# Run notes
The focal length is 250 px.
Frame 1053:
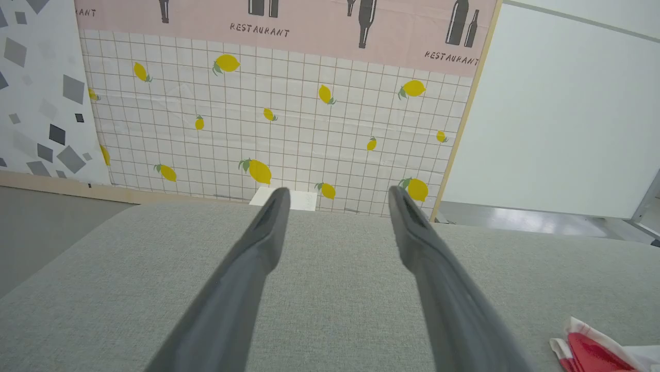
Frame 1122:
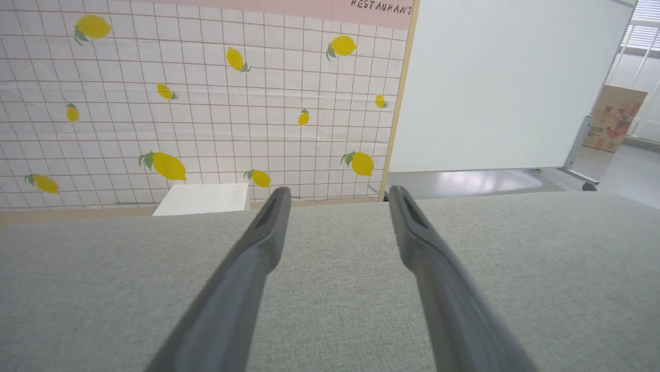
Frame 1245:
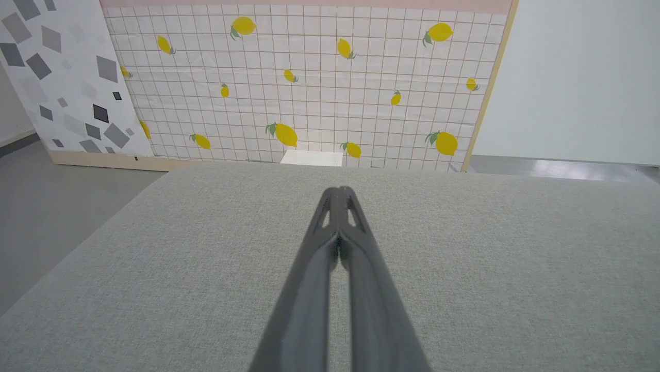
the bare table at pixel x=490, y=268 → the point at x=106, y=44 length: 47.6 in
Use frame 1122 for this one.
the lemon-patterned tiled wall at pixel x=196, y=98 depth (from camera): 26.6 in
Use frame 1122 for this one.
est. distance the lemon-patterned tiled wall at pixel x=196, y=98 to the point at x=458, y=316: 29.8 in
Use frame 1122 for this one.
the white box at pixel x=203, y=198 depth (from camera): 28.6 in
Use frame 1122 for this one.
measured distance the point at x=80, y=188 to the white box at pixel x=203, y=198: 14.3 in
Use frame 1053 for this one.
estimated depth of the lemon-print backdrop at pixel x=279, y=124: 34.2 in
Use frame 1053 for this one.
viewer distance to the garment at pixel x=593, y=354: 8.8 in
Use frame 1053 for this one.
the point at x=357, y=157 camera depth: 35.8 in
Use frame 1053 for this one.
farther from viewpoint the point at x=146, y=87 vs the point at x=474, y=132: the point at x=474, y=132
